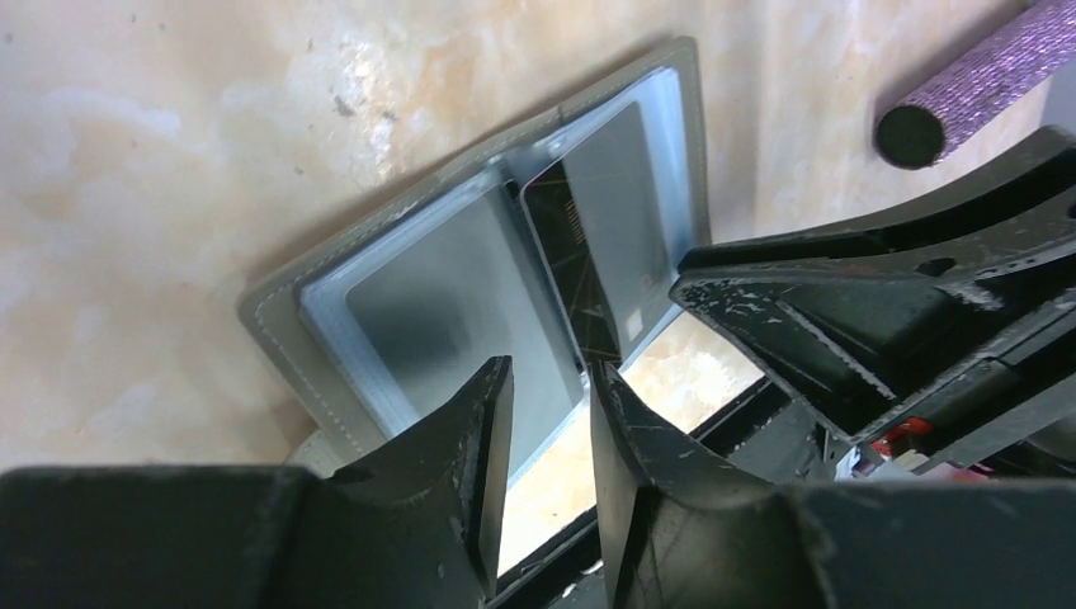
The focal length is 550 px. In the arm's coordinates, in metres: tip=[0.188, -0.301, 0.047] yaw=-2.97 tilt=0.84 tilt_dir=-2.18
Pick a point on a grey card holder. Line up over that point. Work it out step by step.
Grey card holder: at (513, 260)
Spot straight below the gripper: (500, 350)
Offset right in the picture: about 0.004 m
Offset up in the picture: about 0.028 m
Picture right, in the arm's axes = (cos(yaw), sin(yaw)) = (cos(-2.97), sin(-2.97)) = (-0.985, -0.171)
Picture up, in the arm's axes = (-sin(yaw), cos(yaw)) = (0.171, -0.985)
Move = offset right * picture right + offset up * picture up = 0.004 * (-0.985, -0.171) + 0.028 * (0.171, -0.985) = (0.001, -0.028) m
New position = tip + move = (0.188, -0.301) + (0.001, -0.028) = (0.189, -0.329) m
Distance to move = sqrt(0.001^2 + (-0.028)^2) = 0.028 m
Already lined up (within 0.02 m)? 0.028 >= 0.02, so no
